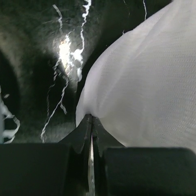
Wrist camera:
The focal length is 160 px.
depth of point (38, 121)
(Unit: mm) Roughly 136 millimeters
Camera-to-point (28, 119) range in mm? Roughly 132 millimeters
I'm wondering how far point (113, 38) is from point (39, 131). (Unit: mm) Roughly 104 millimeters
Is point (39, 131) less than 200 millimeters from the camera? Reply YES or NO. YES
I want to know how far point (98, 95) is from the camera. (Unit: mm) Roughly 140 millimeters
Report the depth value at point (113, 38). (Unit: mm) Roughly 136 millimeters
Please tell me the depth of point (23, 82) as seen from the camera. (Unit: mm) Roughly 121 millimeters
